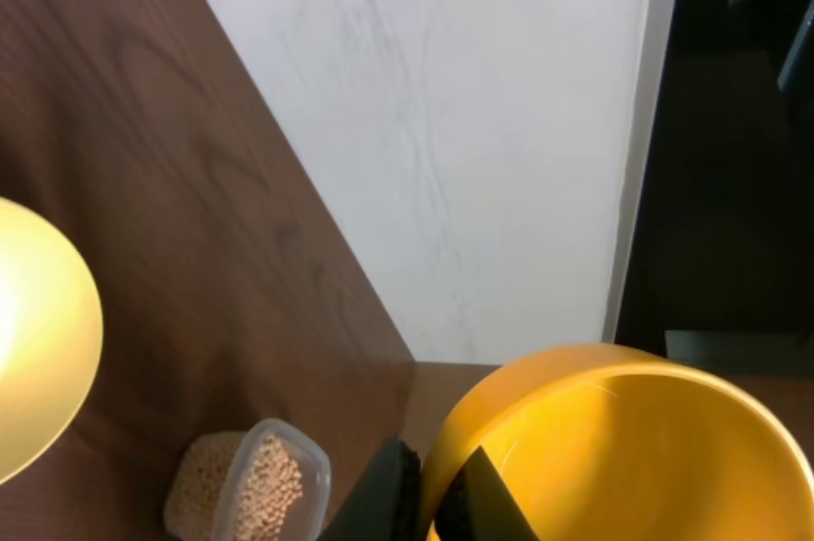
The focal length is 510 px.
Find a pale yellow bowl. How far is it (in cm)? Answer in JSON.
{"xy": [11, 293], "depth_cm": 23.3}
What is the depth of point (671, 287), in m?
0.806
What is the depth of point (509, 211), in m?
0.621
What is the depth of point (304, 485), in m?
0.510
